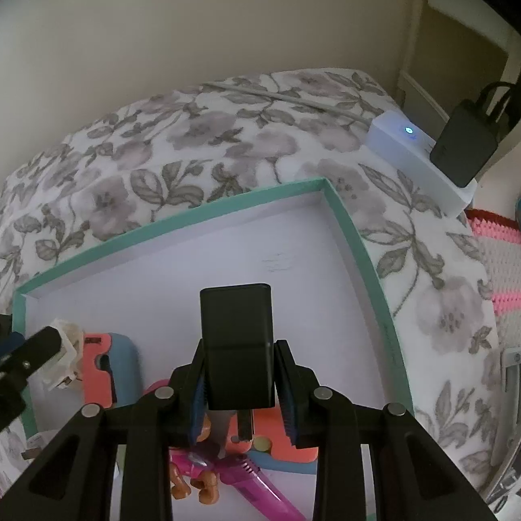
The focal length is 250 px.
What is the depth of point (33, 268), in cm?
21.1
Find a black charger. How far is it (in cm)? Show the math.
Pixel: (236, 336)
Edges: (203, 349), (273, 346)
Size in pixels = √((273 − 203)² + (349 − 346)²) = 70 px
Real size ≈ 2.7 cm
Depth = focal length × real size / size in pixels = 250 × 2.7 / 70 = 9.6 cm
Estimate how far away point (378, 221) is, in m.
0.17
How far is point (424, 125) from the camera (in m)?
0.25
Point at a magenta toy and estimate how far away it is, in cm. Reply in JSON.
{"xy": [236, 477], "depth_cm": 10.3}
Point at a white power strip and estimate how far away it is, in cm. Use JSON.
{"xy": [417, 158], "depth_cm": 15.3}
